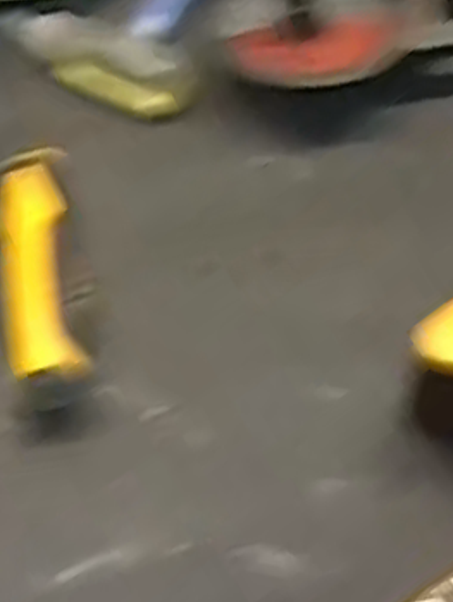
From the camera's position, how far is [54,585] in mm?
413

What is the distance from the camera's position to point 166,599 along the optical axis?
41.3 cm

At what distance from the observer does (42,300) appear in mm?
452

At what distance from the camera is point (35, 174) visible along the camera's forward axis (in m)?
0.503

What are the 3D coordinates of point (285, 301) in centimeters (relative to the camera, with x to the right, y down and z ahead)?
(2.5, 0.1, 49.6)

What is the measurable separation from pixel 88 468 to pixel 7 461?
0.032m

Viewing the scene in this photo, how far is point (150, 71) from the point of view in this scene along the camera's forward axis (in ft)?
1.900

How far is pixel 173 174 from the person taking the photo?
54.2 cm

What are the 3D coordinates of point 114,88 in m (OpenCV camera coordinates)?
(-0.056, -0.105, 0.581)

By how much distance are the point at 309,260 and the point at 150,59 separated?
0.488ft

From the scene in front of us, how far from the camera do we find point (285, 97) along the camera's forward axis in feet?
1.828

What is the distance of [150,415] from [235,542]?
63 mm

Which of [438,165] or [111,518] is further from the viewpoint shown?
[438,165]

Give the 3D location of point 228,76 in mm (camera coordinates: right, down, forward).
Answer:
(0, -106, 562)

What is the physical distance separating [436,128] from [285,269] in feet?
0.367

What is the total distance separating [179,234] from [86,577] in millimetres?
174

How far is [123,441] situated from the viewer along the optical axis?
44.9 centimetres

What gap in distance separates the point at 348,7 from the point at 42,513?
28.3 cm

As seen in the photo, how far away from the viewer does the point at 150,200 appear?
53.8cm
